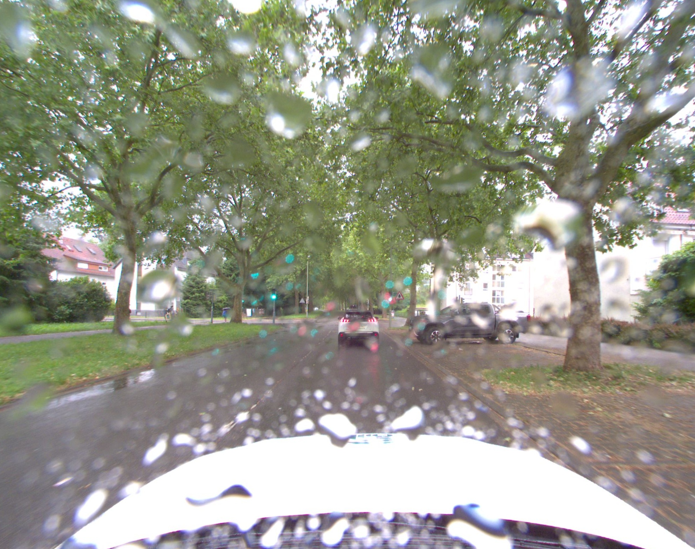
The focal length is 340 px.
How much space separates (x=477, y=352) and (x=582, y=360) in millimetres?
4979

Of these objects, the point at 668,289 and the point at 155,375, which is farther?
the point at 668,289

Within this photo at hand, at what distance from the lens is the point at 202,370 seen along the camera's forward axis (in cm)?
829

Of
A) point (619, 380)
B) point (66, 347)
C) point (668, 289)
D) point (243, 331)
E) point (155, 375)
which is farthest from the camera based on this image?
point (243, 331)

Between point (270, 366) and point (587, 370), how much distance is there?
7338 mm

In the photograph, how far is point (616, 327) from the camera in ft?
45.6

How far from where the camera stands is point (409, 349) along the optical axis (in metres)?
12.8

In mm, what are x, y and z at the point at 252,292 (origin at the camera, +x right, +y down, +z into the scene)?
(-17680, 3491, 64697)

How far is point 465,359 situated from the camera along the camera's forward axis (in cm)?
1002

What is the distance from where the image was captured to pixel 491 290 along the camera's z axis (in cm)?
5323

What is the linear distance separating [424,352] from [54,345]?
40.5 ft

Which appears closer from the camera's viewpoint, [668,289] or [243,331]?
[668,289]

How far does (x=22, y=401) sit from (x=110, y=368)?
2.44 meters

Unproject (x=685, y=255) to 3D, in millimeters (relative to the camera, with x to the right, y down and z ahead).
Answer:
(12922, -717, 12671)

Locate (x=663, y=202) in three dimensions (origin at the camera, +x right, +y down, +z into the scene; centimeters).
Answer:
(845, -189, 900)

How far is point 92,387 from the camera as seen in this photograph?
6.94 metres

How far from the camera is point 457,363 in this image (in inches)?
360

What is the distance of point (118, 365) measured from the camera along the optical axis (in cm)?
857

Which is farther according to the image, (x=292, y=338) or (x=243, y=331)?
(x=243, y=331)

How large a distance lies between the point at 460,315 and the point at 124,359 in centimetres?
1214

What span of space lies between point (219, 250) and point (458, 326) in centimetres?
2762

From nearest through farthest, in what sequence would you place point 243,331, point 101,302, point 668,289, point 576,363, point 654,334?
point 576,363, point 654,334, point 668,289, point 243,331, point 101,302

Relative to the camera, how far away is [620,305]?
21.5m
